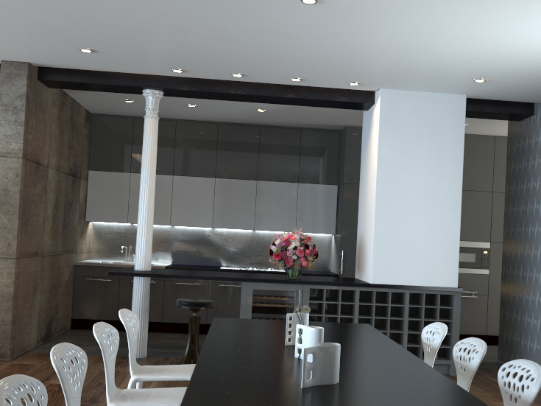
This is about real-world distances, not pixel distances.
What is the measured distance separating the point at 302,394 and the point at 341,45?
3.60 meters

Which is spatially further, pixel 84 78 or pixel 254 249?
pixel 254 249

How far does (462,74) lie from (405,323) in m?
2.61

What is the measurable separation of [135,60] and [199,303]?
8.02 ft

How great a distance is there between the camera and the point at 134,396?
364cm

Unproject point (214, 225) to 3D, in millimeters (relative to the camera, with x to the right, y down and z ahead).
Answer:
(-799, 329, 9413)

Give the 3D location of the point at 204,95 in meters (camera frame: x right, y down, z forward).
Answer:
(-0.72, -1.18, 7.30)

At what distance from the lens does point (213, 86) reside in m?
7.11

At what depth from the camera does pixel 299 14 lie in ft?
15.8

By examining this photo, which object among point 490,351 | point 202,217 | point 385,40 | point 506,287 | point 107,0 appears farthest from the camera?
point 202,217

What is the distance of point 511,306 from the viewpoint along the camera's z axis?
7.51 metres

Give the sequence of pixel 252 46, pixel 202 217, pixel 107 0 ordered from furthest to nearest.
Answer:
pixel 202 217
pixel 252 46
pixel 107 0

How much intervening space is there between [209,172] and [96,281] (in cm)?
216

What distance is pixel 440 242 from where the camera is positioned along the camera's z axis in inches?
269

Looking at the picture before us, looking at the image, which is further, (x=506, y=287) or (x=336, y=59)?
(x=506, y=287)

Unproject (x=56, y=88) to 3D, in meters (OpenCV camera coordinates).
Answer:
(-2.47, -1.31, 7.72)

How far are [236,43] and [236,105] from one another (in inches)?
102

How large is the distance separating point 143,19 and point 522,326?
515cm

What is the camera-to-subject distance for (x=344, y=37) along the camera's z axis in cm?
529

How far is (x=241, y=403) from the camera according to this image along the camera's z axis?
2.41 metres

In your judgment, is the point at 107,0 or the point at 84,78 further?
the point at 84,78

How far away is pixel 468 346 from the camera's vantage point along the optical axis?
12.1 ft

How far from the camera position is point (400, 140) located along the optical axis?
687 cm
